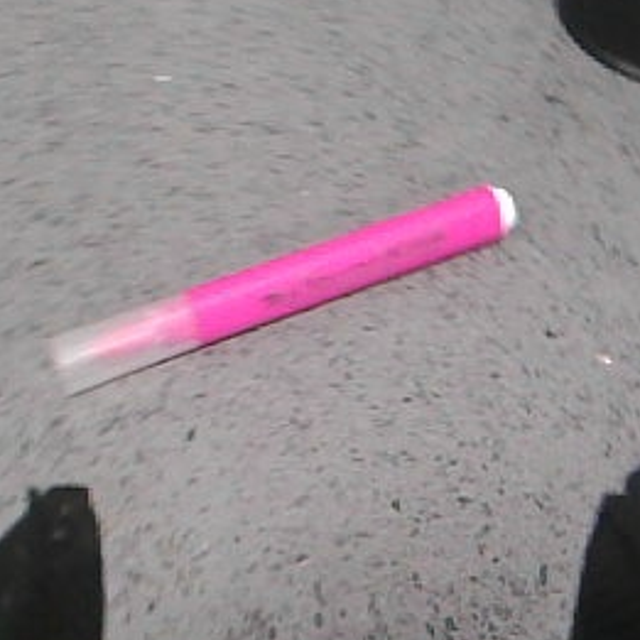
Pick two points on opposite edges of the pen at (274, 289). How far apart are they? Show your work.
True span ≈ 13.1 cm
Edge pixels: (55, 368), (514, 203)
Span in pixels = √((514 − 55)² + (368 − 203)²) = 488 px
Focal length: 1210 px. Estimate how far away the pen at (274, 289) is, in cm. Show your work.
Distance from the camera = focal length × true span ÷ span in pixels = 1210 × 13.1 ÷ 488 = 32.5 cm
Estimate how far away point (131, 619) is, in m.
0.267
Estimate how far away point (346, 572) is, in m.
0.277
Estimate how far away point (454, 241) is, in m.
0.331
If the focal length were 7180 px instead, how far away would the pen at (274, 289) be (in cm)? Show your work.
Distance from the camera = focal length × true span ÷ span in pixels = 7180 × 13.1 ÷ 488 = 192.7 cm
